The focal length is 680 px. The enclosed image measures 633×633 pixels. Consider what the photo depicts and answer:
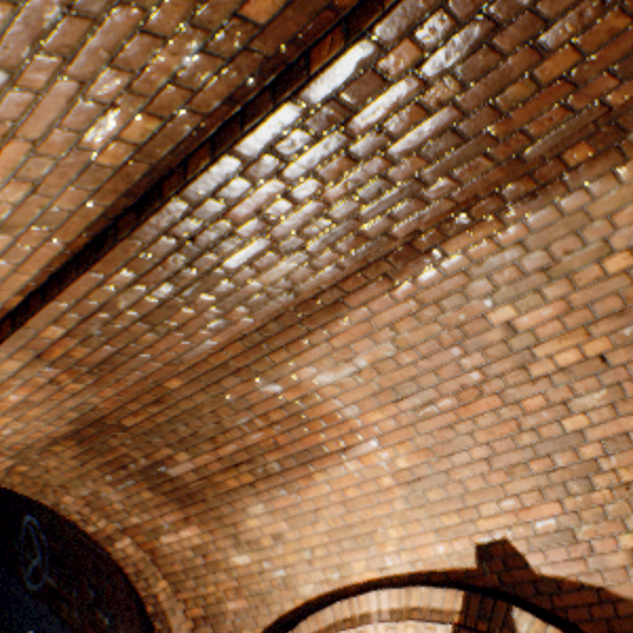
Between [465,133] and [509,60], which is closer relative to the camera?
[509,60]

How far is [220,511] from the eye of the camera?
5.34 meters

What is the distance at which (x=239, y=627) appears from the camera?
570cm

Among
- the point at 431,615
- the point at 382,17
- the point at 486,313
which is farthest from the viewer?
the point at 431,615

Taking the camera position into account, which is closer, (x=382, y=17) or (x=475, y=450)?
(x=382, y=17)

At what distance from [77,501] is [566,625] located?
4277mm

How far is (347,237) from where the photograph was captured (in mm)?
2805

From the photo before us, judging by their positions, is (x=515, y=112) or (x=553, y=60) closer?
(x=553, y=60)

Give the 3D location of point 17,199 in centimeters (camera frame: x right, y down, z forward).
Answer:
(-95, -36, 258)

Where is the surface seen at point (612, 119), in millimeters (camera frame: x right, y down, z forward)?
(1047, -686, 2336)

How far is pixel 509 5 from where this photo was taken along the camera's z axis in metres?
1.84

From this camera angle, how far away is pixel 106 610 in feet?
25.1

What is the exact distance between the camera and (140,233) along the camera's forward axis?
274 cm

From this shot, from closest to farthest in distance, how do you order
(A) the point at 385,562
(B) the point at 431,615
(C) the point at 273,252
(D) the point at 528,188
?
1. (D) the point at 528,188
2. (C) the point at 273,252
3. (B) the point at 431,615
4. (A) the point at 385,562

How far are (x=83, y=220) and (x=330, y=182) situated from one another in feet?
3.16

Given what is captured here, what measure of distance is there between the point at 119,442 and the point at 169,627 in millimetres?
2144

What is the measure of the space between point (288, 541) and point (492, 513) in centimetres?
183

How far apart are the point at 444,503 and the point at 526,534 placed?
0.56m

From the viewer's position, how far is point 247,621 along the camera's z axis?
562 centimetres

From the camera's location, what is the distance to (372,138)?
229 cm

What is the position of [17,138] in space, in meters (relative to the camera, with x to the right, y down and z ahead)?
(-0.81, -0.48, 2.24)

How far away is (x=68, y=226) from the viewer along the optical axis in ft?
9.34

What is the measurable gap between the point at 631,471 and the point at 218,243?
90.8 inches
